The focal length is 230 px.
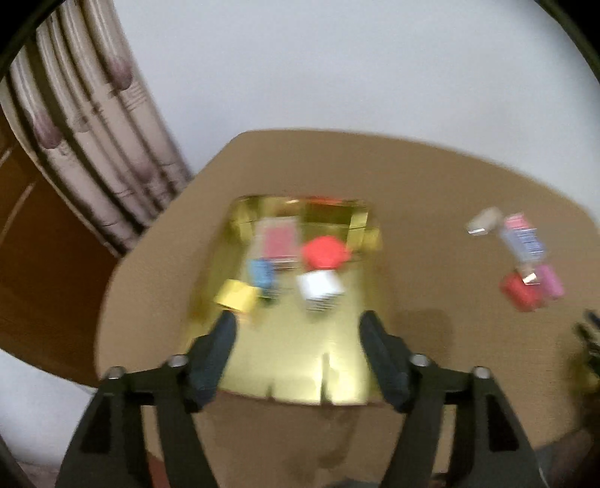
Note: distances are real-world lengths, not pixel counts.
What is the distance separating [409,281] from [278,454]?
241 mm

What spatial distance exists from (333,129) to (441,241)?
37.8cm

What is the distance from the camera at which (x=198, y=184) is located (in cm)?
43.5

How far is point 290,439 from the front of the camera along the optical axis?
0.559ft

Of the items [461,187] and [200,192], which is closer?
[461,187]

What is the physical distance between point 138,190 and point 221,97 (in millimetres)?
410

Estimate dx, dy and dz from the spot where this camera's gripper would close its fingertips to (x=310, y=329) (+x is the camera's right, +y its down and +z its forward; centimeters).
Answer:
(1.3, 4.5, 11.0)

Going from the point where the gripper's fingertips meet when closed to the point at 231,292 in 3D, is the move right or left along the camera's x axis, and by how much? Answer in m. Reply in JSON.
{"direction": "left", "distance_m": 0.065}

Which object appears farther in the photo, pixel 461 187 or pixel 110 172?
pixel 110 172

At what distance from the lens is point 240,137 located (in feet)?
1.805

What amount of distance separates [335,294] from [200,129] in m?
0.694

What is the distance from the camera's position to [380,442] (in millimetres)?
162

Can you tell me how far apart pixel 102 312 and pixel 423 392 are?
41.7 centimetres

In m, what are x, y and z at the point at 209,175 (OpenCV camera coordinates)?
(-0.190, -0.168, 0.452)

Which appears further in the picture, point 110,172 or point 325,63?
point 110,172

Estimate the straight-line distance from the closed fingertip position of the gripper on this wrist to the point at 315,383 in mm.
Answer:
123

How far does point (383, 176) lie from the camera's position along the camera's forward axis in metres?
0.369

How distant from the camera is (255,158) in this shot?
465 mm

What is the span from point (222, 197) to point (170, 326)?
244mm

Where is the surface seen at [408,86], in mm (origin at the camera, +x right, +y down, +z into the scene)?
(223, -339, 339)

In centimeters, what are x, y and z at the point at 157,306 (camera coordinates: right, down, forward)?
(-18.6, 6.8, 26.0)

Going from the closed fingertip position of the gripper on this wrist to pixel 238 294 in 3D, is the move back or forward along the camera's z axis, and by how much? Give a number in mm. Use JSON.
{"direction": "forward", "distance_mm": 89}

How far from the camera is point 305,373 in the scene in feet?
0.706

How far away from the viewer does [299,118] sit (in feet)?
1.655

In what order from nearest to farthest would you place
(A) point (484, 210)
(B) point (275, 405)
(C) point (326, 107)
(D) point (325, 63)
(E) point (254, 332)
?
(B) point (275, 405)
(E) point (254, 332)
(A) point (484, 210)
(D) point (325, 63)
(C) point (326, 107)

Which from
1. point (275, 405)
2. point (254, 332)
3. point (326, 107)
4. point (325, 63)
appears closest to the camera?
point (275, 405)

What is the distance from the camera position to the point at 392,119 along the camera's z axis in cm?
42.0
